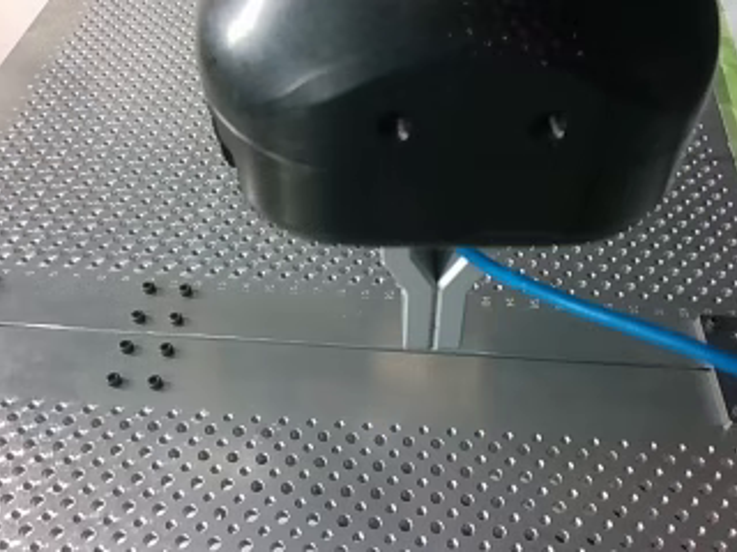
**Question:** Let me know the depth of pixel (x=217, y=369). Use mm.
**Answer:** Approx. 527 mm

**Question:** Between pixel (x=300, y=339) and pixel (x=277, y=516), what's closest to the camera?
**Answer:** Pixel (x=277, y=516)

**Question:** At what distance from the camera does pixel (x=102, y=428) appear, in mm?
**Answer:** Approx. 492 mm

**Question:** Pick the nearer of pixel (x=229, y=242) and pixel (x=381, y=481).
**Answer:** Pixel (x=381, y=481)

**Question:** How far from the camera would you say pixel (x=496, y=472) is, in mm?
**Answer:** Approx. 474 mm

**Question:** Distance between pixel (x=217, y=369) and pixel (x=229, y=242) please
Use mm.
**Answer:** Approx. 135 mm

